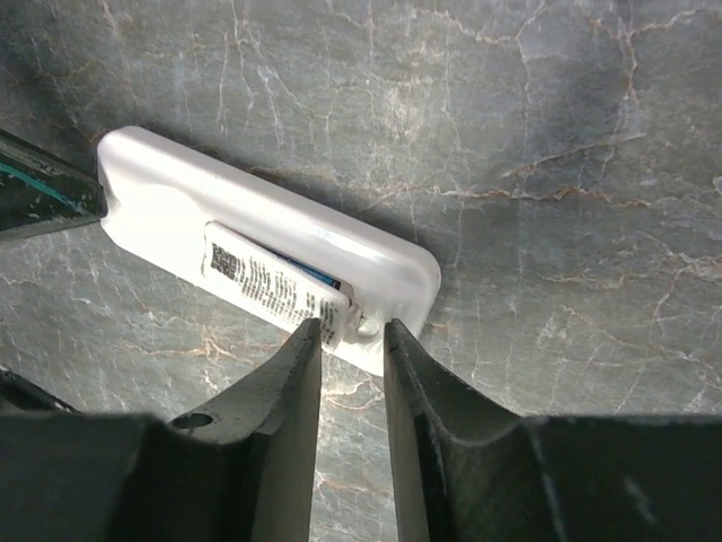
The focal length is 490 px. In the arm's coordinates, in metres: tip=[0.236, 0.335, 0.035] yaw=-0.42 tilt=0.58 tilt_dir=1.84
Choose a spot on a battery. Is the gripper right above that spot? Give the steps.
Battery: at (278, 283)
Where the gripper would land: (368, 306)
Error right in the image ≈ -0.027 m
Error up in the image ≈ 0.007 m
Image right, in the arm's axes = (cos(yaw), sin(yaw)) = (cos(-0.42), sin(-0.42)) = (0.913, -0.408)
Image up, in the arm's axes = (-sin(yaw), cos(yaw)) = (0.408, 0.913)
Move = error right × image right + error up × image up = -0.027 × (0.913, -0.408) + 0.007 × (0.408, 0.913) = (-0.022, 0.017) m
Target = tip + move = (0.236, 0.335) + (-0.022, 0.017) = (0.214, 0.352) m
Distance to move = √((-0.022)² + 0.017²) = 0.028 m
Lined up (within 0.02 m)? 0.028 ≥ 0.02, so no
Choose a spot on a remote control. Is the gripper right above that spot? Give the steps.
Remote control: at (164, 203)
Where the gripper would land: (368, 306)
Error right in the image ≈ -0.075 m
Error up in the image ≈ 0.028 m
Image right, in the arm's axes = (cos(yaw), sin(yaw)) = (cos(-0.42), sin(-0.42)) = (0.913, -0.408)
Image up, in the arm's axes = (-sin(yaw), cos(yaw)) = (0.408, 0.913)
Move = error right × image right + error up × image up = -0.075 × (0.913, -0.408) + 0.028 × (0.408, 0.913) = (-0.057, 0.056) m
Target = tip + move = (0.236, 0.335) + (-0.057, 0.056) = (0.179, 0.391) m
Distance to move = √((-0.057)² + 0.056²) = 0.080 m
Lined up (within 0.02 m)? 0.080 ≥ 0.02, so no
